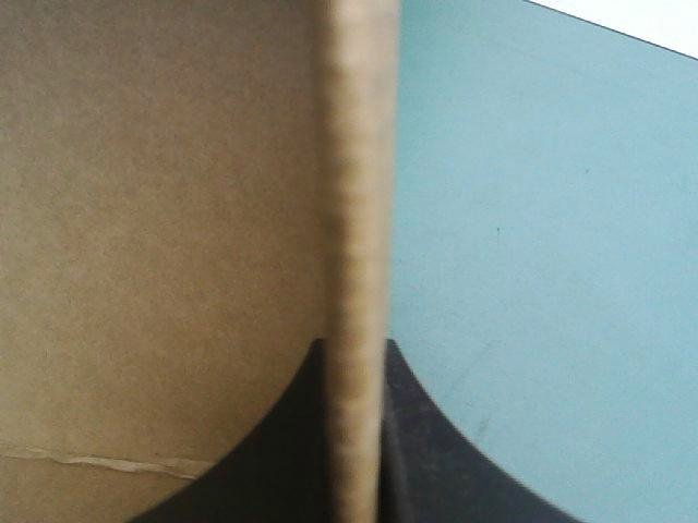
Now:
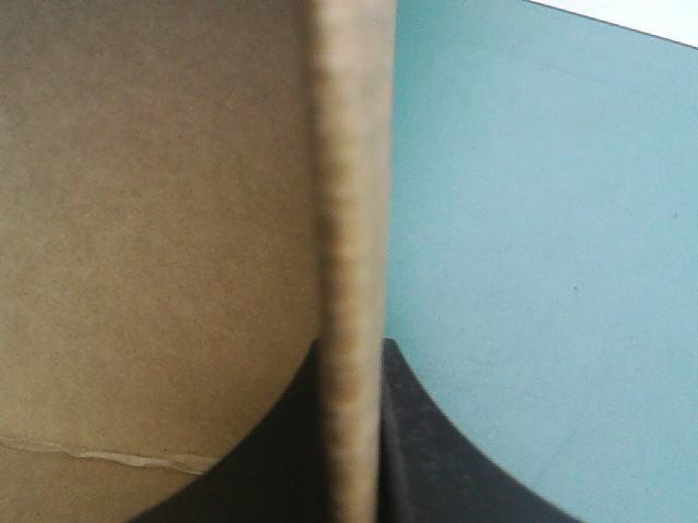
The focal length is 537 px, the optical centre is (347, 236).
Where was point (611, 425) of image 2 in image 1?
[522, 337]
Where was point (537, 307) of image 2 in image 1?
[466, 239]
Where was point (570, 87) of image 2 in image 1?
[509, 52]
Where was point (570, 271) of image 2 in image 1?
[497, 210]
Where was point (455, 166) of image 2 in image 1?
[404, 116]
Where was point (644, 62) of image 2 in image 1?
[574, 32]
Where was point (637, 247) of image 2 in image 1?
[555, 191]
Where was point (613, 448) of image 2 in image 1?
[522, 355]
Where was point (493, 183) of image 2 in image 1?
[436, 133]
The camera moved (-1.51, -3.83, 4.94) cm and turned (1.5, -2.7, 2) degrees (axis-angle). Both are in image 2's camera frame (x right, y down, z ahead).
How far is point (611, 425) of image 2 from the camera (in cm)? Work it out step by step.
In image 1: (522, 337)
Lens distortion: small
Without the rotation = (522, 337) rotated by (-1.5, 2.7, -2) degrees = (555, 347)
Shift in y = 347 - 425 = -78 px
Pixels from centre = 347 - 236 = 111 px
Depth = (focal length · move down - pixels from centre · move ahead) / shift = (537 · (-3.83) - 111 · 4.94) / (-78) = (-2056.71 - 548.34) / (-78) = -2605.05 / (-78) = 33.4 cm
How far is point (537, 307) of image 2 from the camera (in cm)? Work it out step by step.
In image 1: (466, 239)
Lens distortion: small
Without the rotation = (466, 239) rotated by (-1.5, 2.7, -2) degrees = (493, 249)
Shift in y = 249 - 307 = -58 px
Pixels from centre = 249 - 236 = 13 px
Depth = (focal length · move down - pixels from centre · move ahead) / shift = (537 · (-3.83) - 13 · 4.94) / (-58) = (-2056.71 - 64.22) / (-58) = -2120.93 / (-58) = 36.6 cm
